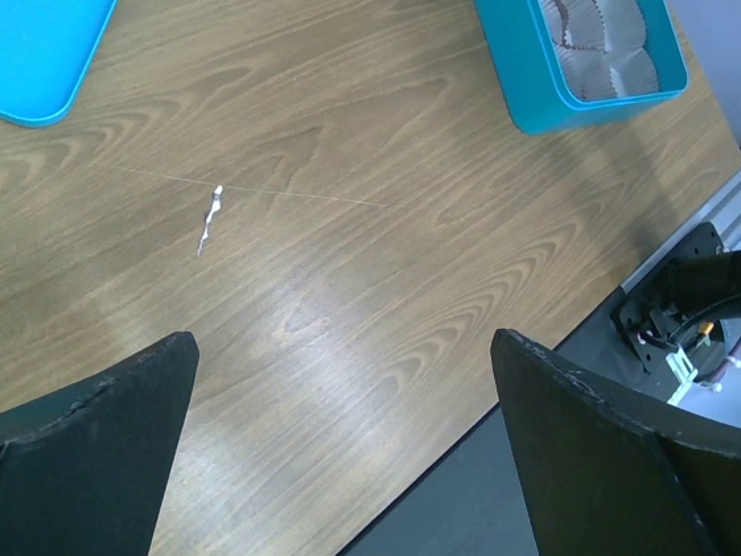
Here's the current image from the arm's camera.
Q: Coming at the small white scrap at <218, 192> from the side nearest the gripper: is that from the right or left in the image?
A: Right
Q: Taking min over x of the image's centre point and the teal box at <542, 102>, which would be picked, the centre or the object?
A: The centre
